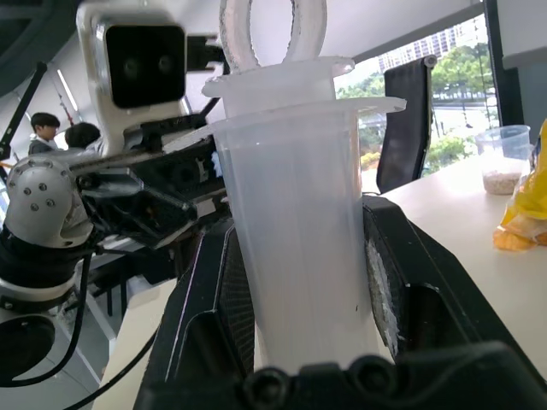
Tell me the distance from the camera to the syringe at <294, 231>. Report lengths in meters. 0.078 meters.
Determine whether the spot at pixel <515, 154> is positioned farther from the camera than the spot at pixel <397, 249>. True or false? True.
Which one is less deep in the scene, the spot at pixel <301, 342> or the spot at pixel <444, 347>? The spot at pixel <444, 347>.
Could you estimate how far the spot at pixel <160, 43> is from the camera? Report lengths in meters. 0.163 meters.
